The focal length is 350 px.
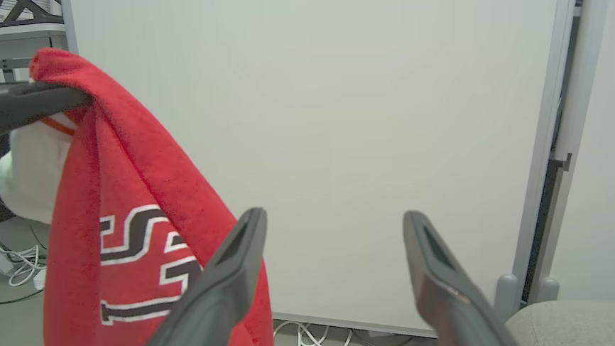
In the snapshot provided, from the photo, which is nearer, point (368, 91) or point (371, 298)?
point (368, 91)

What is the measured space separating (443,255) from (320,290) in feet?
2.507

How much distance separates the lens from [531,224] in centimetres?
64.3

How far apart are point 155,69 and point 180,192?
2.324 feet

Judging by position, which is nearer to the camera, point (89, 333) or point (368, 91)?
point (89, 333)

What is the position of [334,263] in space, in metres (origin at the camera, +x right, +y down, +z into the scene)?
(0.059, 0.205, 0.774)

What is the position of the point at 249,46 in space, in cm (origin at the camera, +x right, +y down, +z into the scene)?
(-11.2, -24.4, 71.1)

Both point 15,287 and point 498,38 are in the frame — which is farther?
point 15,287

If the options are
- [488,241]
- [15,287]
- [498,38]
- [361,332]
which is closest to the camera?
[498,38]

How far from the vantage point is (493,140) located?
0.627 m

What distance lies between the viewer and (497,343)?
57 millimetres

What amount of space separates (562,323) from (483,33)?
0.474m

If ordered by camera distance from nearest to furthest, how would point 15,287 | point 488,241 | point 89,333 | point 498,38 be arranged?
point 89,333 → point 498,38 → point 488,241 → point 15,287

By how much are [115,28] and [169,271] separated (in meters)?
0.794

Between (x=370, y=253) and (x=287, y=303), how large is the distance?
251mm

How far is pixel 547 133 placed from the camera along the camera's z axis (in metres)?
0.600

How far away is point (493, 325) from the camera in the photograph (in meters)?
0.060

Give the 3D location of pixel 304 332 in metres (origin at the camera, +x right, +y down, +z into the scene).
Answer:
(-0.010, 0.415, 0.880)

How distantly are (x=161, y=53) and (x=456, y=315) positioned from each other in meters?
0.820

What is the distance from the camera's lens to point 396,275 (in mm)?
741

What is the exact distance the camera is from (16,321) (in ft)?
3.200

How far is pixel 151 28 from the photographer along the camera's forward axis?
75.7 centimetres

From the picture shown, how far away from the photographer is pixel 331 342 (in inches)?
32.91
